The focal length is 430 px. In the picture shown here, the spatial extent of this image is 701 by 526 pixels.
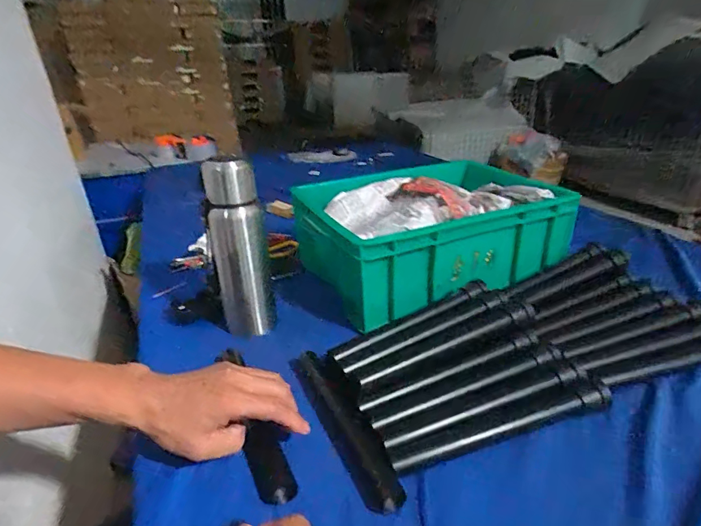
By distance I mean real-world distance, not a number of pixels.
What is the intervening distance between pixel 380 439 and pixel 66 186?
4.127 feet

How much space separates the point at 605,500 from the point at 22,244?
141.0 cm

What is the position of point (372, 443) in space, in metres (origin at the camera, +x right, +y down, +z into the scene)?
(0.022, 0.176, 0.419)

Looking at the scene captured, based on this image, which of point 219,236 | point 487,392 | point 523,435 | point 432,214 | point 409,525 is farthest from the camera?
point 432,214

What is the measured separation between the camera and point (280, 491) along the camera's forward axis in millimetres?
388

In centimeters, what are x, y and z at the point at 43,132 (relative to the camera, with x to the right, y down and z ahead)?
(-83.9, -36.0, 122.2)

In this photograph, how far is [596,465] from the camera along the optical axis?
1.273ft

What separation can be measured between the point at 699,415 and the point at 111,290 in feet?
4.799

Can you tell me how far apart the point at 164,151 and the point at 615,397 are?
1.694 meters

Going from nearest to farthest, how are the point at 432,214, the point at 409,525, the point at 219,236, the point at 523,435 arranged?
the point at 409,525, the point at 523,435, the point at 219,236, the point at 432,214

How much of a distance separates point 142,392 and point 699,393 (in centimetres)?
56.9

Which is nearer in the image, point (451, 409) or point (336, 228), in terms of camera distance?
point (451, 409)

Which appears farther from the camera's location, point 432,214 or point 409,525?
point 432,214

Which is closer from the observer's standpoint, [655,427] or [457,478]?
[457,478]

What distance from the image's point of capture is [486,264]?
2.108 ft

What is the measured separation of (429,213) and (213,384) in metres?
0.390

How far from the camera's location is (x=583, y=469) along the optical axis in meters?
0.384

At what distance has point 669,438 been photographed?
16.17 inches

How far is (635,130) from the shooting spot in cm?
235.7

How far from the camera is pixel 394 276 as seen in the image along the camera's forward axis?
0.582 meters

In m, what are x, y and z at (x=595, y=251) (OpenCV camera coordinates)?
(0.394, -0.018, 0.671)

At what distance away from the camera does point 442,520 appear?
35.2cm

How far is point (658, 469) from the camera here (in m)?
0.386
